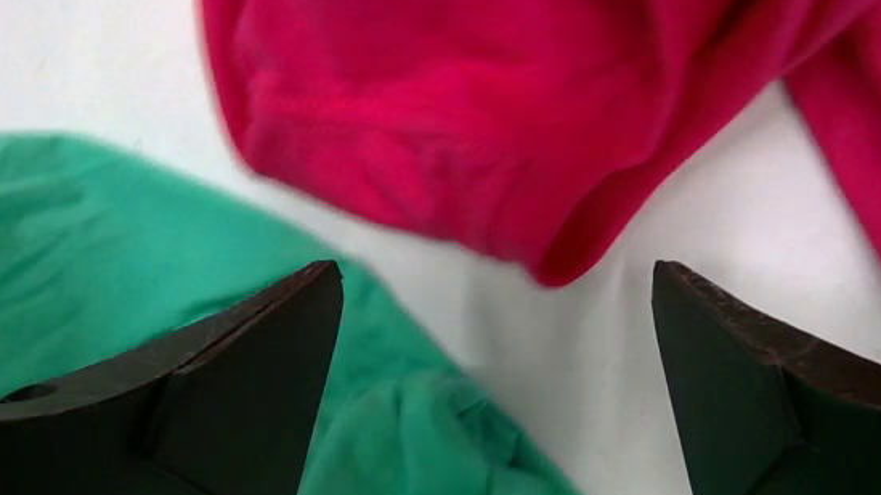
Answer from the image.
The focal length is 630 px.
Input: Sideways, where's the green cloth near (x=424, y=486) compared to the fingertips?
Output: 2.3 cm to the left
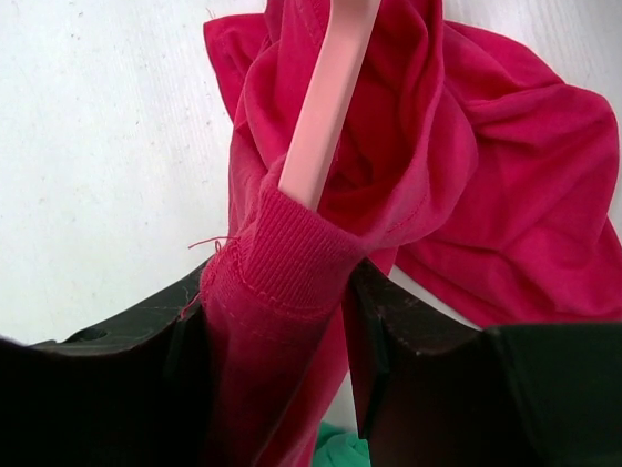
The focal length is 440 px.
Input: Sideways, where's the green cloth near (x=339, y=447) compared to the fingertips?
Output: 2.9 cm to the right
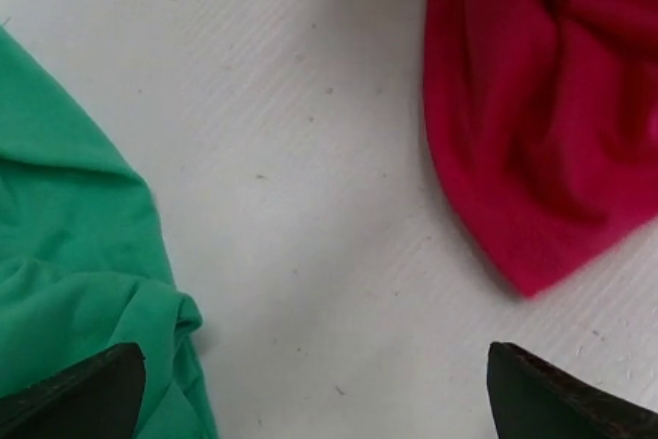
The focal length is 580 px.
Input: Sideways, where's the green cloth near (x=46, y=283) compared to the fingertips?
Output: 9.0 cm to the left
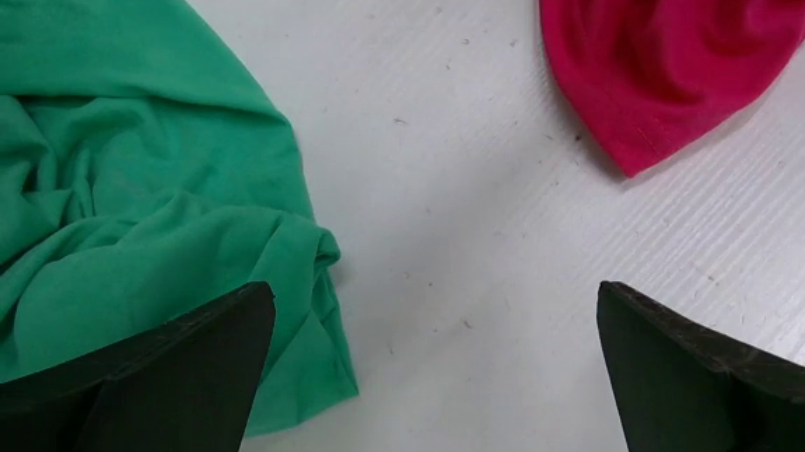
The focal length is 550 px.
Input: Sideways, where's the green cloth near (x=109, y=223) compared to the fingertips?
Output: 11.9 cm to the left
